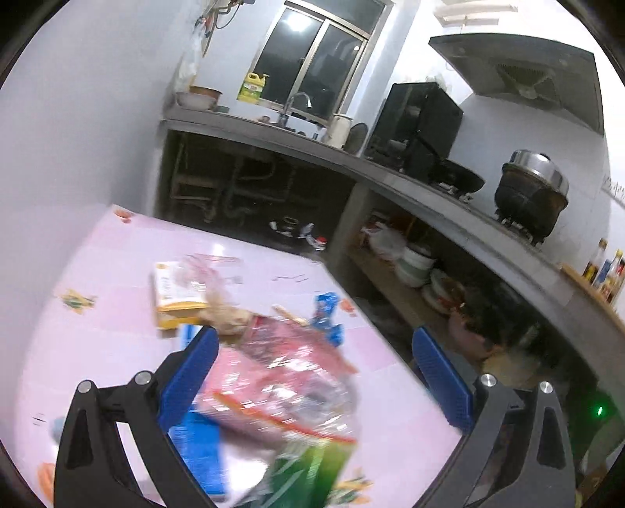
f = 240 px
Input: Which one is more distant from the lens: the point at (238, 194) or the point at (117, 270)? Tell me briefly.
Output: The point at (238, 194) is more distant.
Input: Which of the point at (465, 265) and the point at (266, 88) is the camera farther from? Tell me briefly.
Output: That's the point at (266, 88).
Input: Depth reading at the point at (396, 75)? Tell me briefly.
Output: Around 1.21m.
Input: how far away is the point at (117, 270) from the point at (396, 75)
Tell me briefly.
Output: About 1.81m.
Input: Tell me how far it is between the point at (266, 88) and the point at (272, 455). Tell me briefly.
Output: 1.82m or so.
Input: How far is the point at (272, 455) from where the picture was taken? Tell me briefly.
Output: Roughly 0.19m from the viewpoint.
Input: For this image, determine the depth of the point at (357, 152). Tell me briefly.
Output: I'd say 1.49m.
